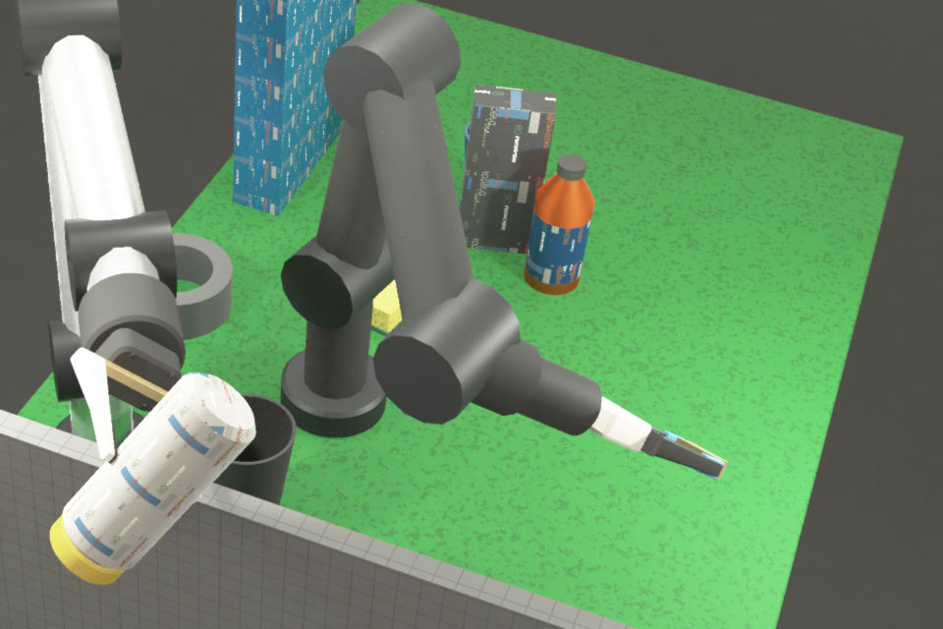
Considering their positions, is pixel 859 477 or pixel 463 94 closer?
pixel 463 94

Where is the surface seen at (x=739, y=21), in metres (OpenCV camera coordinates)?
(0.622, -0.681, 3.829)

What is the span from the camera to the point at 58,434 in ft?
3.837

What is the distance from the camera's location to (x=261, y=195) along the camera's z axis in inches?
72.58

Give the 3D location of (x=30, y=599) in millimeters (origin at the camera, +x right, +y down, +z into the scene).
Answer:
(-342, 221, 1280)

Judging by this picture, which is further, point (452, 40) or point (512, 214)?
point (512, 214)

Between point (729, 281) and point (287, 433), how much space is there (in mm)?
612

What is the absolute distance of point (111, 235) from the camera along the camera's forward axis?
1.269m

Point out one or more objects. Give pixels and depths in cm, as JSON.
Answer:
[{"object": "box", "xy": [505, 166], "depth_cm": 177.4}]

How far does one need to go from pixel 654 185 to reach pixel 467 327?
2.624ft

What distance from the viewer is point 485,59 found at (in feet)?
7.052

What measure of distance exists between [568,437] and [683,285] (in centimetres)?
29.0

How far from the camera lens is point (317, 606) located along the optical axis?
1164 mm

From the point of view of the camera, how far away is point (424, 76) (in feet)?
4.381

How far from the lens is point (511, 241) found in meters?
1.840

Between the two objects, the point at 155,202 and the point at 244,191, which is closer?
the point at 244,191

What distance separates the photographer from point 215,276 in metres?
1.692

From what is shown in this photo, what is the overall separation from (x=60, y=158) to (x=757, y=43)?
103.61 inches
